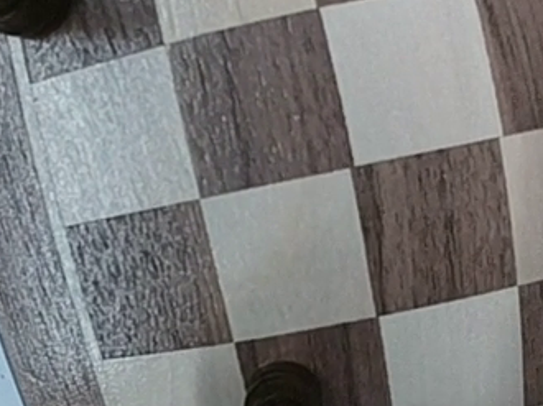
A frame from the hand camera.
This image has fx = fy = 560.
Tell me the distance from the camera to the spot at 107,244. Round it. 11 centimeters
Measure the spot at 28,296 to the spot at 301,176, straight line. Round it. 6 centimeters
From this vantage point, how far off is the spot at 150,390? Round it. 12 centimeters
